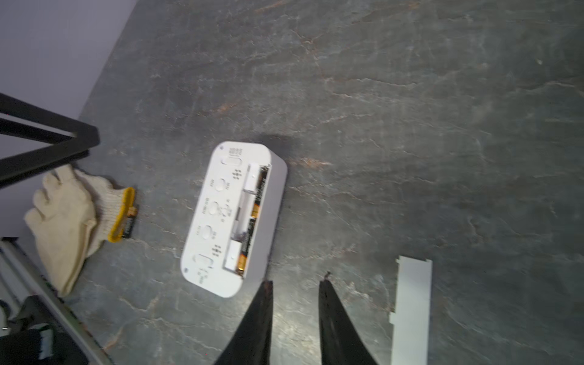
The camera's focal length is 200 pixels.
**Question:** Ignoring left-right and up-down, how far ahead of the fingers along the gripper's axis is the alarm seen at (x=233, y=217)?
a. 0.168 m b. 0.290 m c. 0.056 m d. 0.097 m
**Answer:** d. 0.097 m

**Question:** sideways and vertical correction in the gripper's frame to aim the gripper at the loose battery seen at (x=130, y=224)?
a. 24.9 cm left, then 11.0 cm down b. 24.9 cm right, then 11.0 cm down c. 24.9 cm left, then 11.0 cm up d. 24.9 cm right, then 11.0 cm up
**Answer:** a. 24.9 cm left, then 11.0 cm down

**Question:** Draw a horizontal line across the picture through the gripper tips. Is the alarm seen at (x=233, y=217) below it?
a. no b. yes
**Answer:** a. no

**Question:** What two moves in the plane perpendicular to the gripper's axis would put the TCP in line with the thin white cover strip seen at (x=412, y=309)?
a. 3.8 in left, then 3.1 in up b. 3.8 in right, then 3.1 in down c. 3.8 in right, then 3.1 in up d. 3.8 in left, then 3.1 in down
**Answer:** b. 3.8 in right, then 3.1 in down

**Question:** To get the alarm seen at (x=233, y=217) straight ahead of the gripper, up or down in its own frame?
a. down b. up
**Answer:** a. down

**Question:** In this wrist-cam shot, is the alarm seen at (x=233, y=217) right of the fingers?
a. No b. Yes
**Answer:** a. No

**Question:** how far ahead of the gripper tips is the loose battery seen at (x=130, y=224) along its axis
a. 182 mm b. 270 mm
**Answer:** a. 182 mm

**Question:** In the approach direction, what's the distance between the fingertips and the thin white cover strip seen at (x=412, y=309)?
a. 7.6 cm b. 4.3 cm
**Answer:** b. 4.3 cm

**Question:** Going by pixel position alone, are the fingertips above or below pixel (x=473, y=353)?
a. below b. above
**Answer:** b. above

